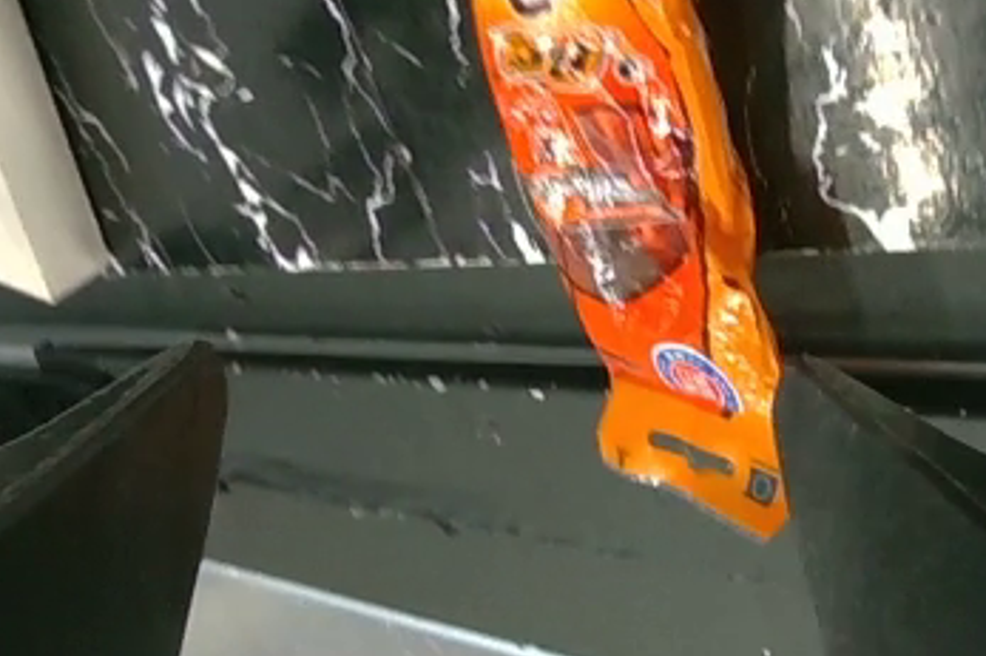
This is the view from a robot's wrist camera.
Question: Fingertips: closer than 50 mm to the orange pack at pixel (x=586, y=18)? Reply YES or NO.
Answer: NO

